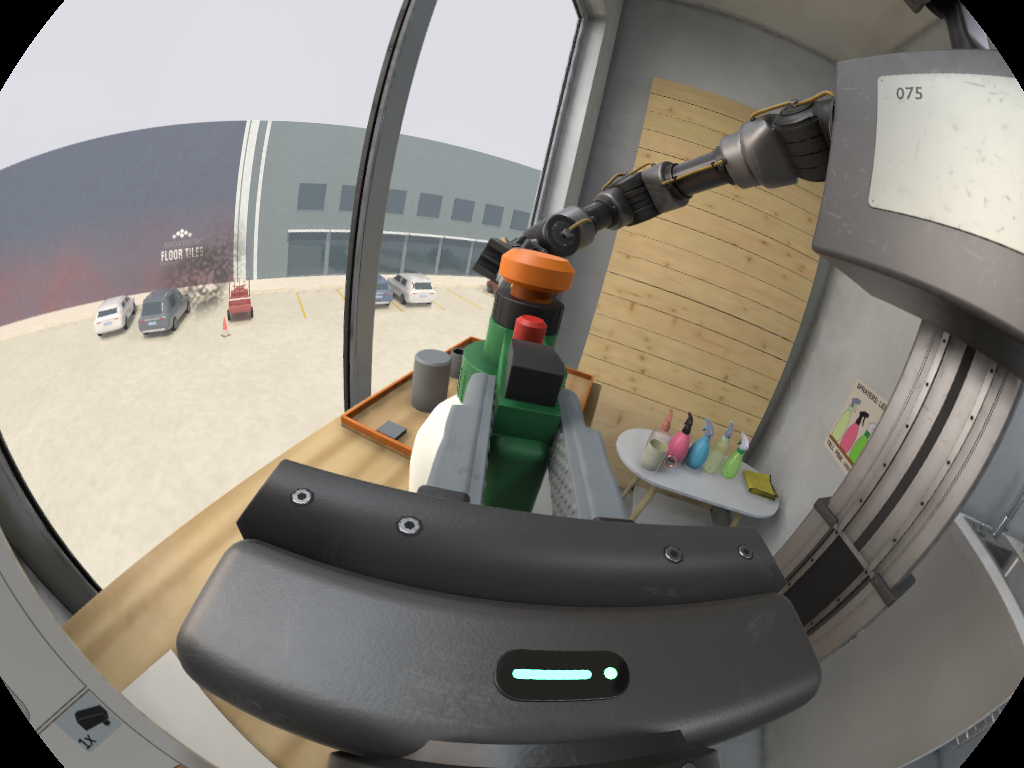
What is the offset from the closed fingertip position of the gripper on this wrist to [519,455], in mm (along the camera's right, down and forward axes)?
(-1, 17, -31)

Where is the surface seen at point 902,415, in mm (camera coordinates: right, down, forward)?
(506, 41, 257)

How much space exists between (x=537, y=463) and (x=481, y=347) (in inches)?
4.66

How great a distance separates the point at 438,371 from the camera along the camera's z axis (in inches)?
18.60

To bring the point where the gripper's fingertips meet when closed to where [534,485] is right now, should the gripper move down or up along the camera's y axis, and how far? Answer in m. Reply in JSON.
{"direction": "down", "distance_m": 0.030}

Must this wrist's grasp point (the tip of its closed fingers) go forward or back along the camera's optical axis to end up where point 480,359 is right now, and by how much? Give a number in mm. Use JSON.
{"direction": "forward", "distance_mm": 56}

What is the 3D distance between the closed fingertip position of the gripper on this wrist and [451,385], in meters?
0.45

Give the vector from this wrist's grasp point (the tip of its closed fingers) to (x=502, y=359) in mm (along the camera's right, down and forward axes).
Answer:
(-8, -18, 1)

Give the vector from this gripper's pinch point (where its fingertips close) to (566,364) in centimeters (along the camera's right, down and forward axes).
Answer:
(28.2, -11.0, 169.3)

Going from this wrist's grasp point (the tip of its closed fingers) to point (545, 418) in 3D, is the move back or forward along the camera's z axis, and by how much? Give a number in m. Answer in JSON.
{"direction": "back", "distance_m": 0.032}

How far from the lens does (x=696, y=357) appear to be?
56.60 inches

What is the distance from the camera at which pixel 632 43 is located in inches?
42.86

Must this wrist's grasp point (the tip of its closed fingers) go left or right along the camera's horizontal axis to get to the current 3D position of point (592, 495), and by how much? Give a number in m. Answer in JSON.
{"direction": "right", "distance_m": 0.018}

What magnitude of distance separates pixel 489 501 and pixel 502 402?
0.133 ft

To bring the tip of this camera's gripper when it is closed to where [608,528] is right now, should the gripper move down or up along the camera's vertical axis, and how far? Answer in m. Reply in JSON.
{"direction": "down", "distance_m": 0.021}

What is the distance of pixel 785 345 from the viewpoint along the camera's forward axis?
1271mm

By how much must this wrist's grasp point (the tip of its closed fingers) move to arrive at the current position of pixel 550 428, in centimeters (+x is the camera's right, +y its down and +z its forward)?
(1.0, 0.8, -3.0)

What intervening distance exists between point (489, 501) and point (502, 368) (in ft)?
0.17

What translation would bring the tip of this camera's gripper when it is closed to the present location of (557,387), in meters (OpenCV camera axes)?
(0.012, -0.006, -0.033)

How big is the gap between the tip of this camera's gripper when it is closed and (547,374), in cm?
3.8
